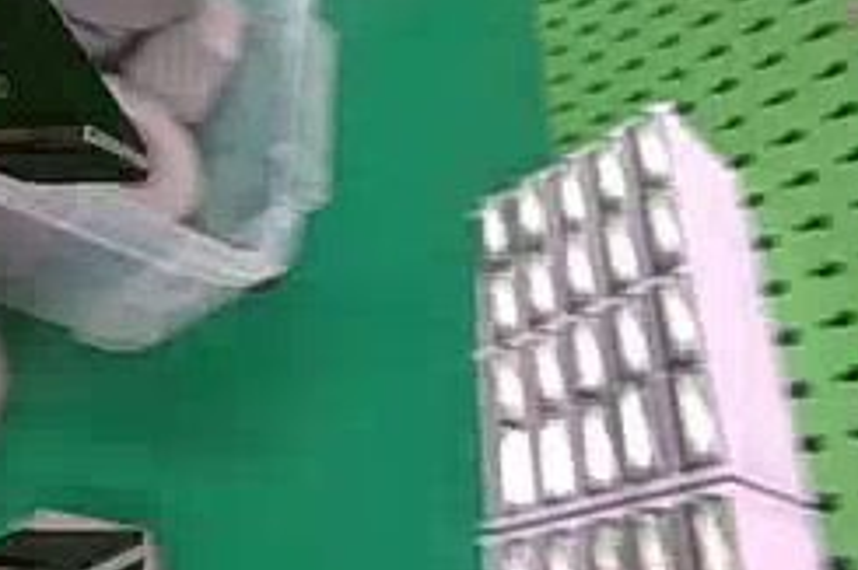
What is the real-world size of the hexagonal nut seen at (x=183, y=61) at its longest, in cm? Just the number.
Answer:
8.0
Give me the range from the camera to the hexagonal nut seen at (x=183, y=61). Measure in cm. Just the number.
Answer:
45.9
